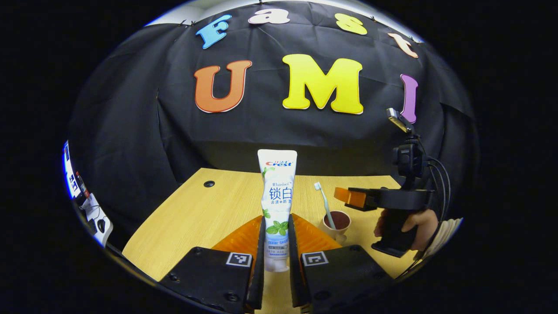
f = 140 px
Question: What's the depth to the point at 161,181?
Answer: 605 millimetres

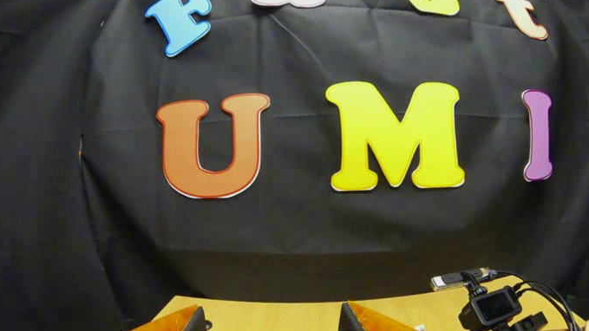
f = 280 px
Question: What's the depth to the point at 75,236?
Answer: 568 millimetres

